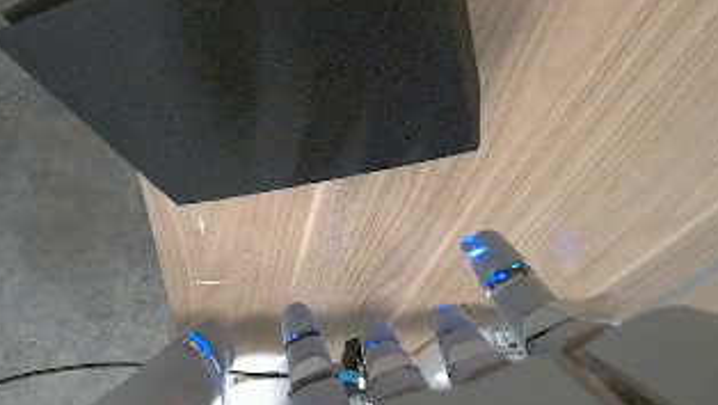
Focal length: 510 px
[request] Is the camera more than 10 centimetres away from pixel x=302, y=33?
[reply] Yes
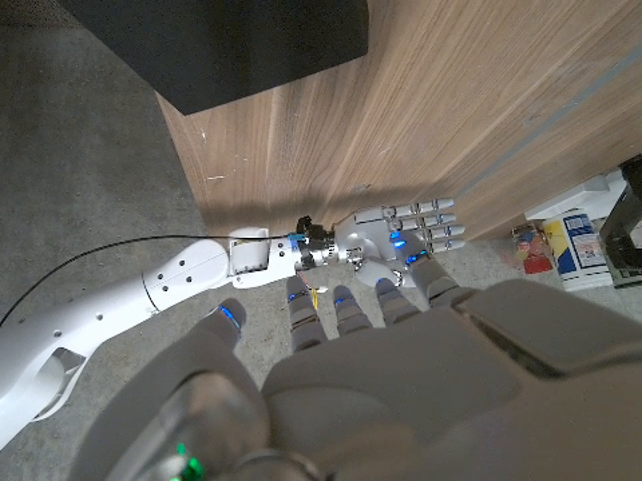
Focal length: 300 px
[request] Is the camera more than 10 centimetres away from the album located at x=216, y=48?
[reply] Yes
